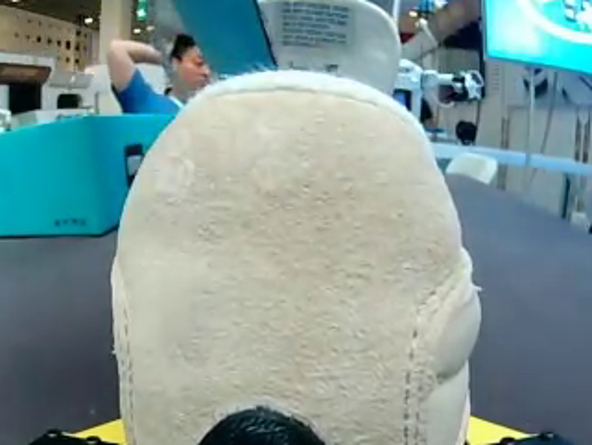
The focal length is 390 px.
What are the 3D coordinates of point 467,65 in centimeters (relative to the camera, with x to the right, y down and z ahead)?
(248.4, -237.4, 504.5)

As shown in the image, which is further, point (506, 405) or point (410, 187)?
point (506, 405)

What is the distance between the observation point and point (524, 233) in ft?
1.393

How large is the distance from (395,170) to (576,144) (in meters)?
4.102

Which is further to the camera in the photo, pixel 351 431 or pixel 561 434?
pixel 561 434

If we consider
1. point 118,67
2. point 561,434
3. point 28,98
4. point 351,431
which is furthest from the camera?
point 28,98

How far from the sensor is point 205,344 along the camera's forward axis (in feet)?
0.209

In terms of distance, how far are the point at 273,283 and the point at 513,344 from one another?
19.2 centimetres

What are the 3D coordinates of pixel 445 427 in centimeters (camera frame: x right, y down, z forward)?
(2.8, 3.8, 6.3)

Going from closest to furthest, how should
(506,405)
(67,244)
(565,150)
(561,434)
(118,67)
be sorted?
(561,434) → (506,405) → (67,244) → (118,67) → (565,150)

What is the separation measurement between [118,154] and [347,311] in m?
0.461

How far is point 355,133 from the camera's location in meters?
0.069

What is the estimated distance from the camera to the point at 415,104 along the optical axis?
2.979 metres

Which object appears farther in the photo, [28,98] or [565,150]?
[28,98]

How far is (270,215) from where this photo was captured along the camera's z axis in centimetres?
6.7

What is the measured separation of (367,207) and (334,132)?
0.015m

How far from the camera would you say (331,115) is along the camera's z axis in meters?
0.069

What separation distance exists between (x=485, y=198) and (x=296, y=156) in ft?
2.221

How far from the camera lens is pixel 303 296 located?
6.4 centimetres

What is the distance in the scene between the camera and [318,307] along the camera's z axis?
0.064 metres

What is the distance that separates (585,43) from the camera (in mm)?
1108

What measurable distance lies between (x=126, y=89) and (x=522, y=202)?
4.343ft

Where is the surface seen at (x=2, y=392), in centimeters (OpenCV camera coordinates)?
(-15.2, 8.1, 14.4)
